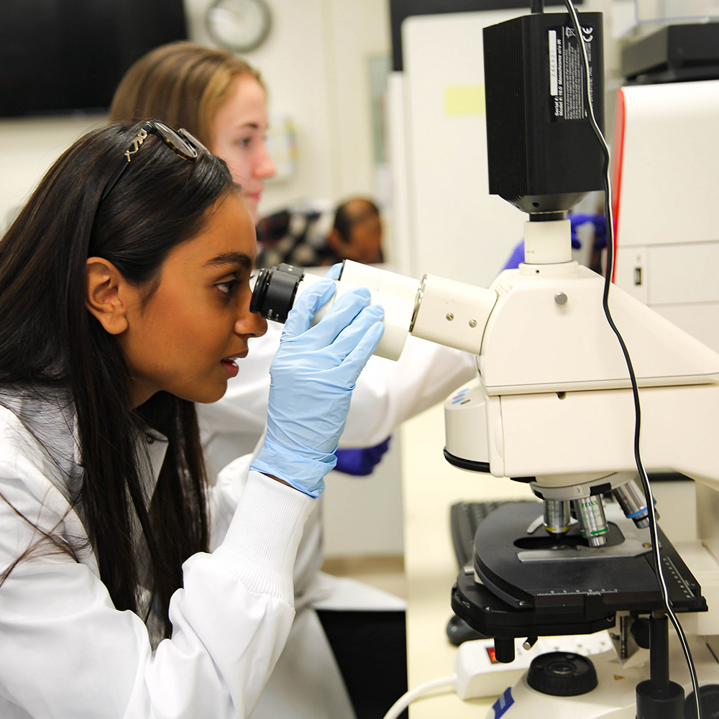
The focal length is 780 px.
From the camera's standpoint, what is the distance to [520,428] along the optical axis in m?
0.72

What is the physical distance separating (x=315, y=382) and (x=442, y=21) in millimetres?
1398

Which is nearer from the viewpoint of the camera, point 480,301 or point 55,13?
point 480,301

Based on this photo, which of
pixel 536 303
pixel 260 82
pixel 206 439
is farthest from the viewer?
pixel 260 82

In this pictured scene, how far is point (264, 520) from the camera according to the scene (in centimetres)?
78

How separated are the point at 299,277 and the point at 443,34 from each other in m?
1.32

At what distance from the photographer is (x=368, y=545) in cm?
263

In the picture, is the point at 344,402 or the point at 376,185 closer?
the point at 344,402

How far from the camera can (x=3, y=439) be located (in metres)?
0.77

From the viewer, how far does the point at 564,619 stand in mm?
743

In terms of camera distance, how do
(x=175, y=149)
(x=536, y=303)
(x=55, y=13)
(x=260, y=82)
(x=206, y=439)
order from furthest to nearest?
(x=55, y=13) > (x=260, y=82) > (x=206, y=439) > (x=175, y=149) > (x=536, y=303)

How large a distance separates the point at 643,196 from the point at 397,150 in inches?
44.1

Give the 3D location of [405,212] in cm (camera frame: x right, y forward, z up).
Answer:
(12, 203, 38)

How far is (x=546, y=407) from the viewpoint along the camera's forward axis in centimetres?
72

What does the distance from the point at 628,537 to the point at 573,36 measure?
53 cm

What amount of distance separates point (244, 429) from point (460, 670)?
1.96 ft

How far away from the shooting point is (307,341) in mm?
822

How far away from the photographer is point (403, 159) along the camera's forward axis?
6.62ft

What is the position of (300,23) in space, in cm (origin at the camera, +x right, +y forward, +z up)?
(-34, 451, 195)

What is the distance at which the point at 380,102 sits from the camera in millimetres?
4578

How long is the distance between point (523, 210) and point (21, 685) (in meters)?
0.64

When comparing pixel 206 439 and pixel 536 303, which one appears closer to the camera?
pixel 536 303

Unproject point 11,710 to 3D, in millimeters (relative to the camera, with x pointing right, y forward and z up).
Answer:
(-349, 779, -352)
